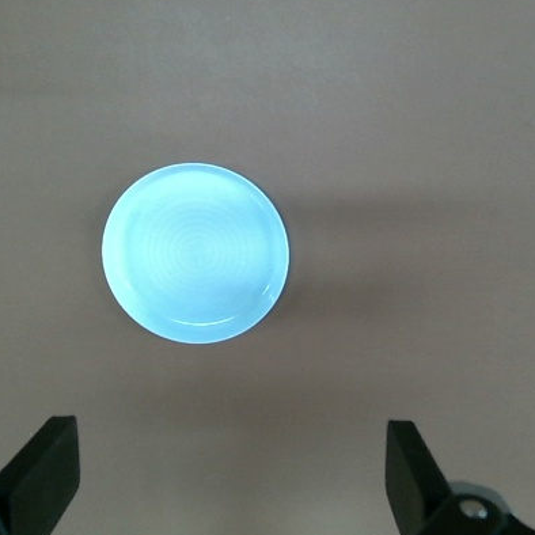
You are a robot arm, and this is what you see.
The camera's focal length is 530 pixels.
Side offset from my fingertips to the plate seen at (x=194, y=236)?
Relative to the jaws, the side-to-side position of the plate is 0.064m left.
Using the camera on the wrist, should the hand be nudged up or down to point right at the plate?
In the wrist camera image, pointing straight at the plate requires the gripper to move up.
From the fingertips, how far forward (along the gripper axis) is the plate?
Moving straight along its axis, the tool tip reaches the level of the plate after 0.372m.
